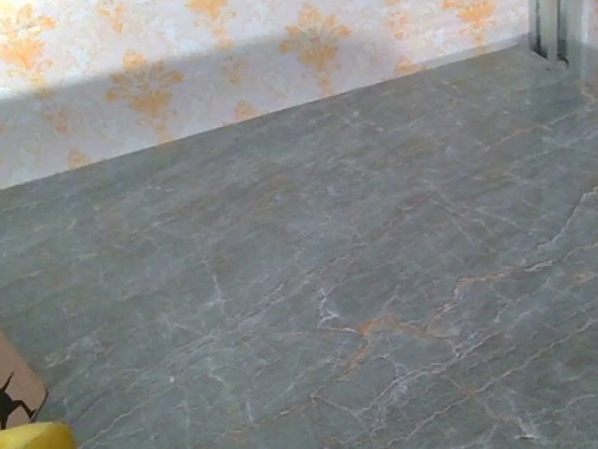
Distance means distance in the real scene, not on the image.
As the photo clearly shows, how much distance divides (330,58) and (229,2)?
0.091 metres

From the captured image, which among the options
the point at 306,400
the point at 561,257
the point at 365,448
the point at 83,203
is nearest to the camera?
the point at 365,448

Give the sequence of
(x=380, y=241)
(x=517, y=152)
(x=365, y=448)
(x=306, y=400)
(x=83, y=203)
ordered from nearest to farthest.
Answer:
1. (x=365, y=448)
2. (x=306, y=400)
3. (x=380, y=241)
4. (x=517, y=152)
5. (x=83, y=203)

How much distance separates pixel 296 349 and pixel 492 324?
0.085 meters

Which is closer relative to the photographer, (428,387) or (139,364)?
(428,387)

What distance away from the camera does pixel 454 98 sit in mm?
415

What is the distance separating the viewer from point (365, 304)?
10.34 inches

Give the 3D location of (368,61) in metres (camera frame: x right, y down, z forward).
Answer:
(0.060, -0.140, 0.494)

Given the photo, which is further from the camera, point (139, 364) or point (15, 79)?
point (15, 79)

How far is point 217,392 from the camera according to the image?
24.3cm

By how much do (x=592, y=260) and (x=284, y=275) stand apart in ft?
0.486

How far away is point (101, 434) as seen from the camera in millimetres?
240

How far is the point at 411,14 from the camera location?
480 mm

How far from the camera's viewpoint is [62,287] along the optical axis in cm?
33.6

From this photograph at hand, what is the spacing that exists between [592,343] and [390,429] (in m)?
0.086

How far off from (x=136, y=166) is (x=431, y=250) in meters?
0.252

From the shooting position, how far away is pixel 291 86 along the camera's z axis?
0.495m

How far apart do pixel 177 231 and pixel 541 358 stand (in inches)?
8.75

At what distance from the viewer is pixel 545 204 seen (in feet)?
0.948

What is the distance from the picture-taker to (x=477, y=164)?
1.102ft

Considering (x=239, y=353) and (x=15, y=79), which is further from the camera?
(x=15, y=79)

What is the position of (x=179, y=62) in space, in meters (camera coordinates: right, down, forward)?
(-0.093, -0.128, 0.473)

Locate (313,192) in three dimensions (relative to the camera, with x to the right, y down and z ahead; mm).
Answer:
(10, -19, 353)
